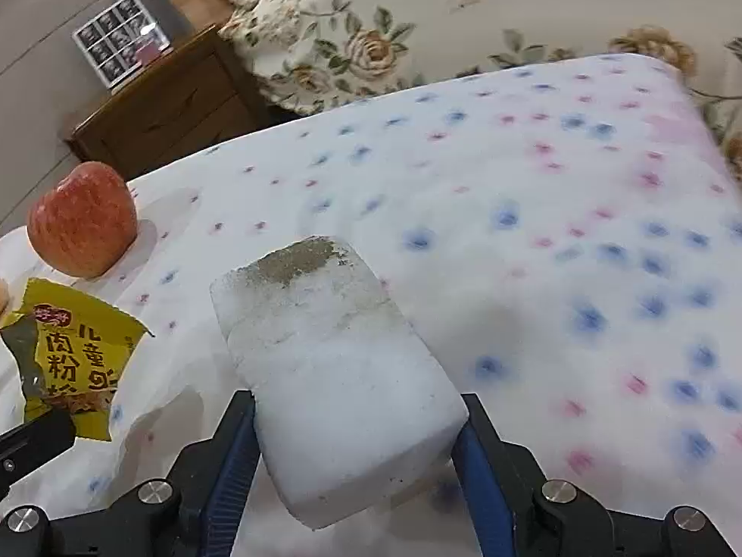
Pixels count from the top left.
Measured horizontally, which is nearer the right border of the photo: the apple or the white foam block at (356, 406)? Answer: the white foam block
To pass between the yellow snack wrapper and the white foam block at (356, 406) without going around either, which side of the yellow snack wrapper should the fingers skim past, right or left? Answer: right
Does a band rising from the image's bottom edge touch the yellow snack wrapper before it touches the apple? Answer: yes
